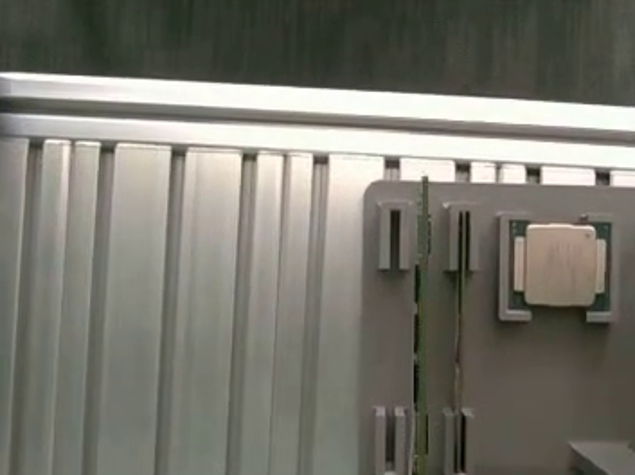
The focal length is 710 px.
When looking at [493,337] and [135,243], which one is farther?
[135,243]

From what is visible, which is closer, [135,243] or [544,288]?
[544,288]

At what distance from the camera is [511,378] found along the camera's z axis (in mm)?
376

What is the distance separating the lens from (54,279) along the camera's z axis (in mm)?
404

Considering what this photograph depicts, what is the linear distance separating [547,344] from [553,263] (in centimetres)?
4.6

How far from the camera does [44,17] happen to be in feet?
4.24

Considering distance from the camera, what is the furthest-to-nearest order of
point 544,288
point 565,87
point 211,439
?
point 565,87
point 211,439
point 544,288

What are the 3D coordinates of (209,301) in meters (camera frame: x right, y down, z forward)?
(-0.059, 0.036, 0.398)

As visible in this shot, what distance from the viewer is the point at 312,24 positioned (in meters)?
1.27

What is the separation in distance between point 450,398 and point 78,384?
205 mm

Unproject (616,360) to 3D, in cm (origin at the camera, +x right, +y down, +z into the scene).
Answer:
(16.5, 6.8, 37.4)

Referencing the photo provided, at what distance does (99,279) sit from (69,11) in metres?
1.03

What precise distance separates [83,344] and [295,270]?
12.4cm

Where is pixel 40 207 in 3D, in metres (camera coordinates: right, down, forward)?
(-0.152, -0.016, 0.408)

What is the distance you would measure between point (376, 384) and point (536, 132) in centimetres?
17.0

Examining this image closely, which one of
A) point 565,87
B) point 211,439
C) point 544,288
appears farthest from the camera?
point 565,87

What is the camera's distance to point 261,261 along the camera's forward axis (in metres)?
0.40

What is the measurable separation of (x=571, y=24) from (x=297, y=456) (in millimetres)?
1103

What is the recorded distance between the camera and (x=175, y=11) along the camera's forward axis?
128.2cm

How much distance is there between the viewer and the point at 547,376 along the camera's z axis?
37.5cm

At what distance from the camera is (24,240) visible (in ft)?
1.34

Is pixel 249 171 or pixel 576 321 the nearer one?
pixel 576 321

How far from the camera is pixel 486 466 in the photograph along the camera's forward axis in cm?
37.3
